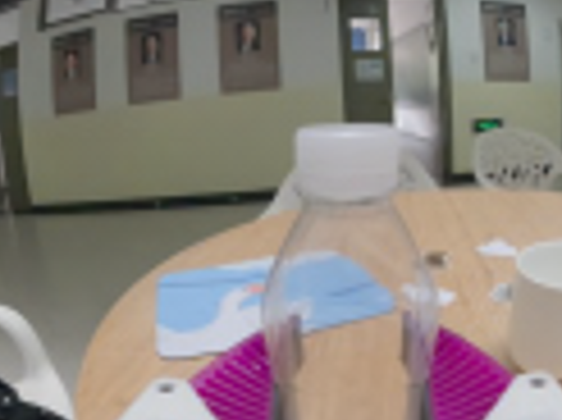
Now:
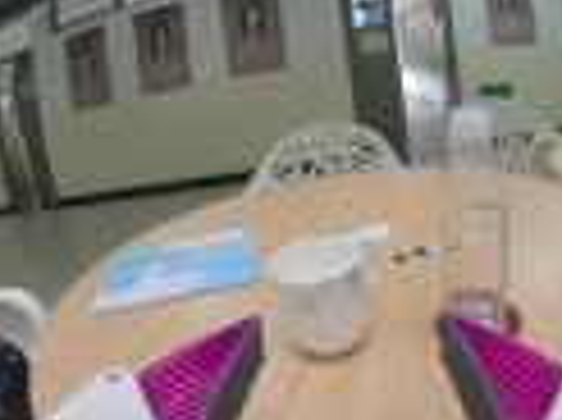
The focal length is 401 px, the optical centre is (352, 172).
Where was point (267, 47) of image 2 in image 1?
[261, 66]
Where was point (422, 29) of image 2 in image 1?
[410, 61]
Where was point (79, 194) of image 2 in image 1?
[54, 202]
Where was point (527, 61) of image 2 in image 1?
[520, 97]
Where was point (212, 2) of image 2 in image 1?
[209, 14]
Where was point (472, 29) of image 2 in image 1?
[468, 63]
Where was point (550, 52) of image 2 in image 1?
[542, 89]
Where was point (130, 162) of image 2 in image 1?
[109, 173]
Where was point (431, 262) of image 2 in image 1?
out of view
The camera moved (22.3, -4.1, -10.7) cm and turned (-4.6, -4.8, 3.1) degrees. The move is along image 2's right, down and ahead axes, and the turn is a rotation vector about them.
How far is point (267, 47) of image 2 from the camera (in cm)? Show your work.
Match in image 1: (261, 66)
Lens distortion: too large to triangulate
Estimated depth: about 382.1 cm
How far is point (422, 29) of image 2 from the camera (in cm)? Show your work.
Match in image 1: (410, 61)
Lens distortion: too large to triangulate
Estimated depth: about 404.7 cm
